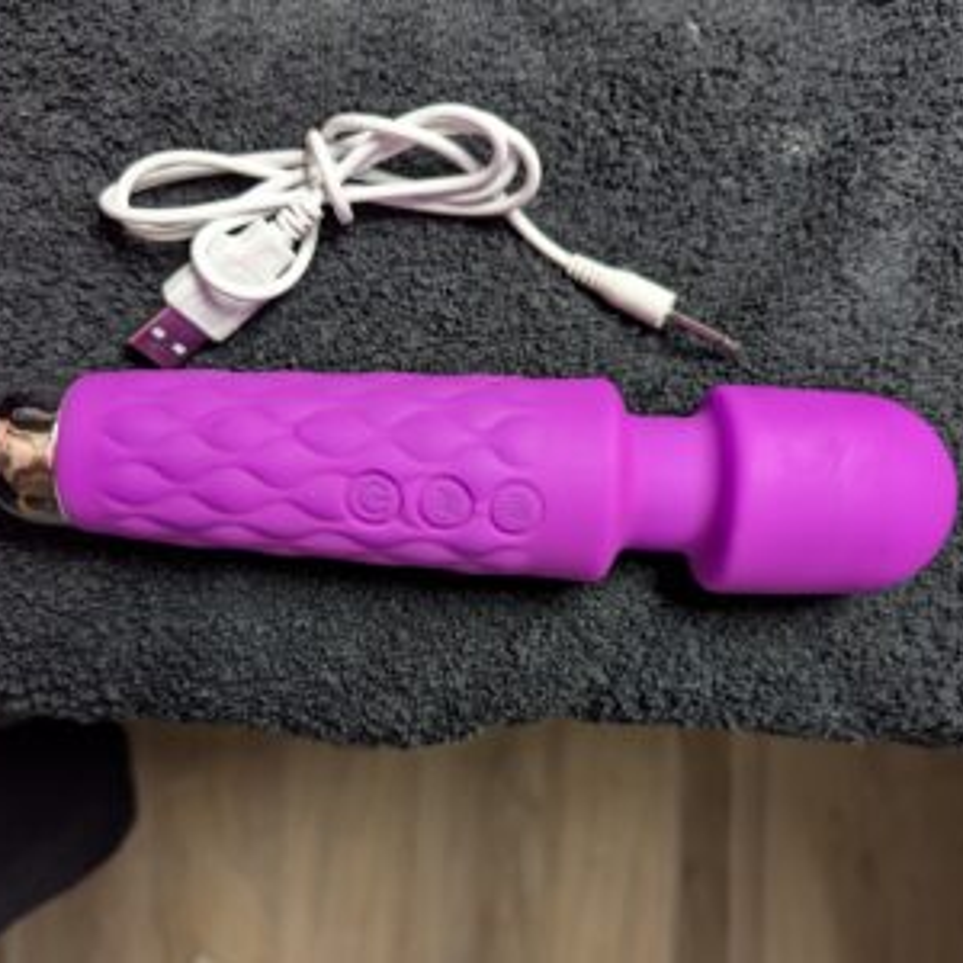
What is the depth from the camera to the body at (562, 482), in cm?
18.3
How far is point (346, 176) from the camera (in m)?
0.198
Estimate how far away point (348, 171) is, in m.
0.198
